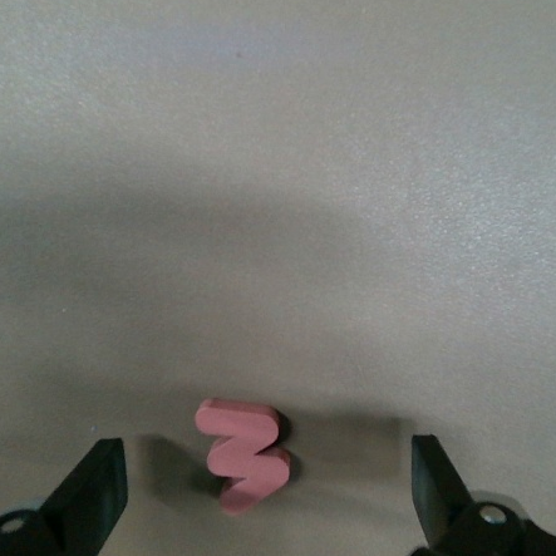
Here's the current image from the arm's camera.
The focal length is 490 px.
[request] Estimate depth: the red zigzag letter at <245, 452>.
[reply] 15.0 cm
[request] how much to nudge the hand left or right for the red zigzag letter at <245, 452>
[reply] left by 0.7 cm
